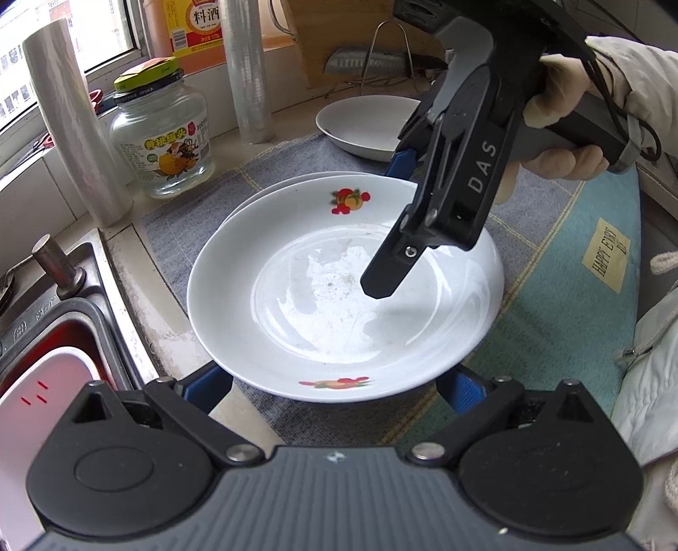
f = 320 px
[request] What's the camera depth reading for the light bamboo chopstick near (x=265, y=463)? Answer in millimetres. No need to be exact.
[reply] not in the image
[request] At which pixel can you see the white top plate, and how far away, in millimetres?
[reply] (x=330, y=305), 182 mm
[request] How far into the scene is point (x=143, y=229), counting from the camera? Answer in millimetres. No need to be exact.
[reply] 290
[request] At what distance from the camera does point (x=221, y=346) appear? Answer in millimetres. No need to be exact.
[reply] 140
